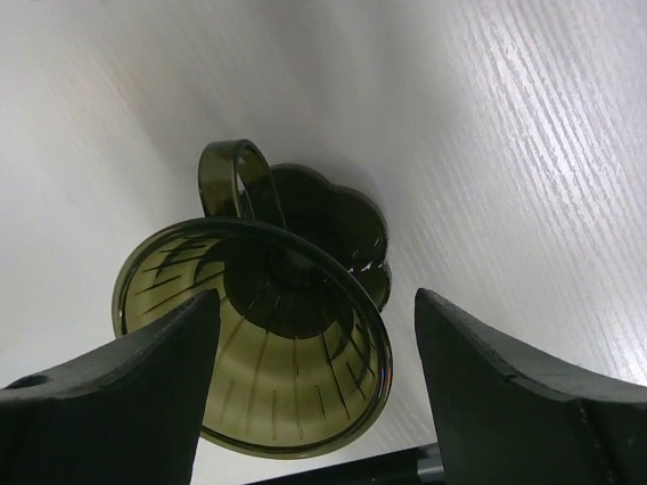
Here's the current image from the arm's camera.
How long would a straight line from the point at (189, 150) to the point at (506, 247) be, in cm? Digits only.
15.7

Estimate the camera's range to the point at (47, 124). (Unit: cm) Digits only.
23.0

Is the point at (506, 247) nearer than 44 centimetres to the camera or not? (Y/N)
Y

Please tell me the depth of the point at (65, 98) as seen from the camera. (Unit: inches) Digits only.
8.7

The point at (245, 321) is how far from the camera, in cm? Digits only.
20.6

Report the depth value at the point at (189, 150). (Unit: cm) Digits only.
21.8

